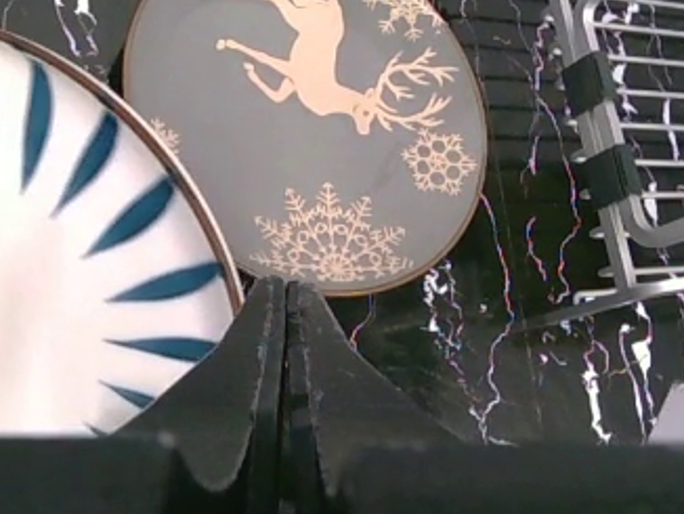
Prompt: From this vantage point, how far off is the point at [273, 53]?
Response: It's roughly 44.6 centimetres from the lens.

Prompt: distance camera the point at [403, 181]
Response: Looks like 46.2 centimetres.

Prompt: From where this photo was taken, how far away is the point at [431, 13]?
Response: 48.6 centimetres.

